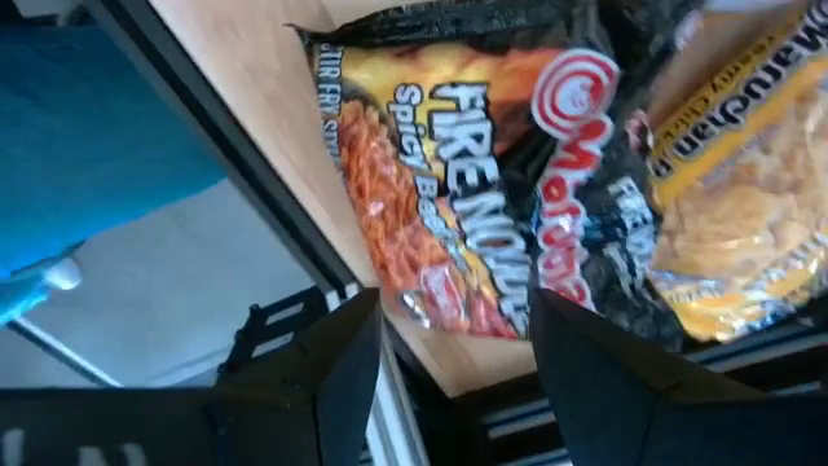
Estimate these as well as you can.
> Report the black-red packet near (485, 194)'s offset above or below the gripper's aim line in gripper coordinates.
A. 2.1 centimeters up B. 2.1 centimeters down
A. 2.1 centimeters up
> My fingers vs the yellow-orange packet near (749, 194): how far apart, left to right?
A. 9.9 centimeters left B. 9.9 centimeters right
B. 9.9 centimeters right
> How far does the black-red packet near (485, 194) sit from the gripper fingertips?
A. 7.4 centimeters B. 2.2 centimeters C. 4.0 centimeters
C. 4.0 centimeters
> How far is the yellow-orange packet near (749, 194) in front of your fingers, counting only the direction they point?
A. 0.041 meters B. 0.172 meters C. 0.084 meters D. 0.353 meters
A. 0.041 meters
